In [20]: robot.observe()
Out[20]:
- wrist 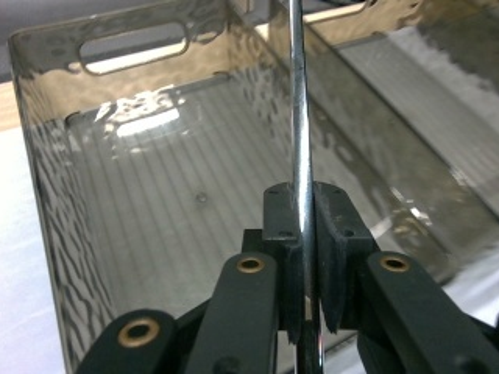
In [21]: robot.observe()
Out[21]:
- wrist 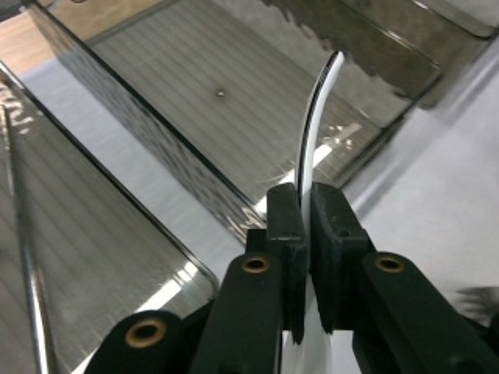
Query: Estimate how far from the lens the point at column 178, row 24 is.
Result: 0.319 m
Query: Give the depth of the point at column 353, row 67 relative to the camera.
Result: 0.253 m
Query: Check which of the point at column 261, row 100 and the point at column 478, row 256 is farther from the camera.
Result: the point at column 261, row 100
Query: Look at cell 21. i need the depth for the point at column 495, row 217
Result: 0.238 m
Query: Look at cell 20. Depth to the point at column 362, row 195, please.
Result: 0.186 m
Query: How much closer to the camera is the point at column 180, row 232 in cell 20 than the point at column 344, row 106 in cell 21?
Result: 0.047 m
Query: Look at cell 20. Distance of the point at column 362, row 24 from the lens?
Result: 0.356 m
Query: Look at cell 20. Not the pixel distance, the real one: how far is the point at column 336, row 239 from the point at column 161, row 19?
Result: 0.252 m
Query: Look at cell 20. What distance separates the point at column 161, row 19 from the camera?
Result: 0.266 m
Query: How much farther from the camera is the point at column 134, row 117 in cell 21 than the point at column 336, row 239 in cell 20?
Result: 0.146 m
